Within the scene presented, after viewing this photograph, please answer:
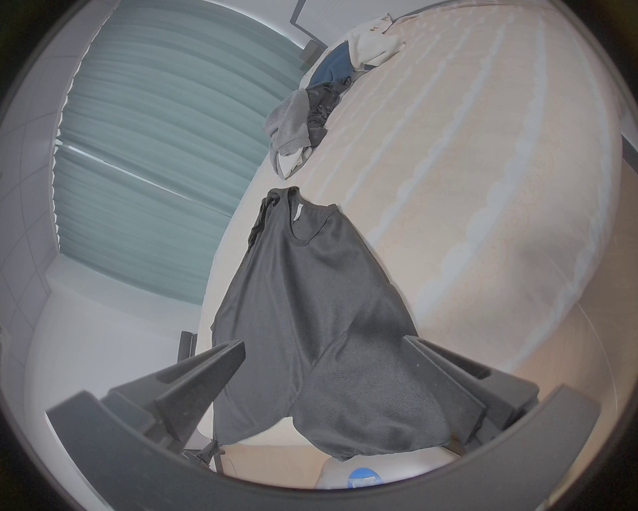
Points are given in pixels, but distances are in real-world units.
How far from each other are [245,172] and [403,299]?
1695mm

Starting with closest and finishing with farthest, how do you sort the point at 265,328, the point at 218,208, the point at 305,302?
the point at 305,302 < the point at 265,328 < the point at 218,208

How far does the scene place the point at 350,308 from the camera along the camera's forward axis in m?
0.153

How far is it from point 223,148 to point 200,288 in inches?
74.17

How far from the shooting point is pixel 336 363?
0.139 metres

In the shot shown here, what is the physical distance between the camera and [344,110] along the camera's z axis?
0.328 metres

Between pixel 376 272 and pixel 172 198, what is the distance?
196.3 cm

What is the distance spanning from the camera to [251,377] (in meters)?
0.257

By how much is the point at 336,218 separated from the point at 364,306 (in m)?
0.118

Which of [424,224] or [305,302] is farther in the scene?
[305,302]

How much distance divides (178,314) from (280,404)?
107.26 inches

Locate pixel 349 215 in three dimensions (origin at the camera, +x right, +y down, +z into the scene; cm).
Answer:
(3.7, -4.8, 20.2)

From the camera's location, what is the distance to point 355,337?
0.443 feet

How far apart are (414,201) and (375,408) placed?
170 millimetres

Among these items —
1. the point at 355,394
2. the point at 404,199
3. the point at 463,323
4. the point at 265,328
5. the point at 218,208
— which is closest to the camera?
the point at 463,323

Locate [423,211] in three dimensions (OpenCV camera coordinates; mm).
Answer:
(87, -36, 127)

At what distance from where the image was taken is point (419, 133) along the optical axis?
15.0 cm

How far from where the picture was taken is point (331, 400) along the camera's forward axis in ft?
0.410

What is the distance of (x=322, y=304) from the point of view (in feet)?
0.607

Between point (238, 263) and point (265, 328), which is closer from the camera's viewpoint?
point (265, 328)

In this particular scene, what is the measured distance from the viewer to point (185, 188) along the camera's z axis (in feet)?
4.312

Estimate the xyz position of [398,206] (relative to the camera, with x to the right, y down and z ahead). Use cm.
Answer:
(7.5, -4.6, 14.9)

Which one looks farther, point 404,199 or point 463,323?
point 404,199
